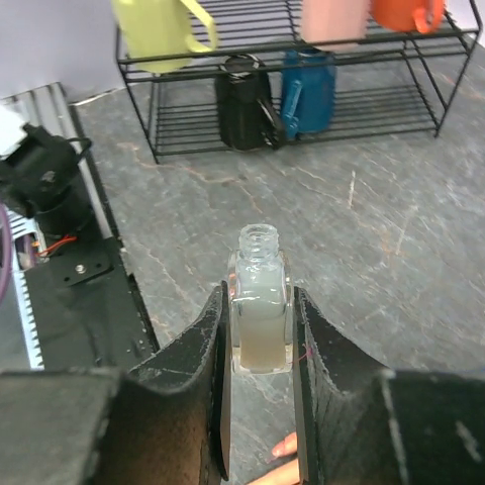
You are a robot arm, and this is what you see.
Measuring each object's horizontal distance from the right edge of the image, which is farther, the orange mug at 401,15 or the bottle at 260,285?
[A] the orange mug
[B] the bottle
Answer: [B] the bottle
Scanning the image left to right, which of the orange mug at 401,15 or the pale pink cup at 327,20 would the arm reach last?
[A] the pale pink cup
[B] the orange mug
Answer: [B] the orange mug
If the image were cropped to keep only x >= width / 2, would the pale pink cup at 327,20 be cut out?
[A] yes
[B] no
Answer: [B] no
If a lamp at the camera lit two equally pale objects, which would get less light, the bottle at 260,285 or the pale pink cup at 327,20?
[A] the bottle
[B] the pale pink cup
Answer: [B] the pale pink cup
